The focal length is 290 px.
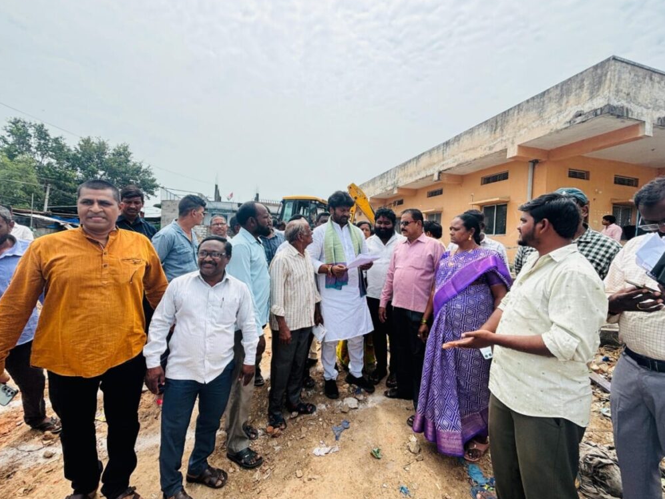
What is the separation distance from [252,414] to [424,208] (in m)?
12.7

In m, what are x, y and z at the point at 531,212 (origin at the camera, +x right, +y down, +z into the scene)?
(1.00, -0.19, 1.45)

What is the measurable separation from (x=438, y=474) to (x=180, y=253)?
2895 millimetres

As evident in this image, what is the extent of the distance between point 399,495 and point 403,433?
610mm

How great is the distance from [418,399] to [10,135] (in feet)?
121

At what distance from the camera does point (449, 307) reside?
235cm

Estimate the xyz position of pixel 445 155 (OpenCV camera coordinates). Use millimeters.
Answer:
(4305, -3597, 11045)

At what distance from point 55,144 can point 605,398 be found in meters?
35.9

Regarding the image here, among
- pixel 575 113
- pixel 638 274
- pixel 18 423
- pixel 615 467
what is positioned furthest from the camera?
pixel 575 113

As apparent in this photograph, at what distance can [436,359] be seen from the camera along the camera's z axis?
239cm

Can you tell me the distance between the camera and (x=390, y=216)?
3.65 m

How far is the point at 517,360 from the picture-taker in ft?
4.79

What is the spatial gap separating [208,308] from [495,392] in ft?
5.85

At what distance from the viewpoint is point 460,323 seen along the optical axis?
232 centimetres

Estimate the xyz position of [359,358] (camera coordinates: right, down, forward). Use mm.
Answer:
(315, 1258, 3369)

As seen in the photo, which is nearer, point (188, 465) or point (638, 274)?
point (638, 274)

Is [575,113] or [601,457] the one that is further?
[575,113]

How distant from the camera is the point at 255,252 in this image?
2.59 m

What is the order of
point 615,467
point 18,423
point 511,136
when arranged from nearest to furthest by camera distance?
point 615,467
point 18,423
point 511,136

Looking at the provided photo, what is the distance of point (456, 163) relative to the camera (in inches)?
406

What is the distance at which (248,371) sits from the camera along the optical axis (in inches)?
84.1

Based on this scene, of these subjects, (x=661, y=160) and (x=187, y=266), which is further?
(x=661, y=160)

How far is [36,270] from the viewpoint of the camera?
1611mm
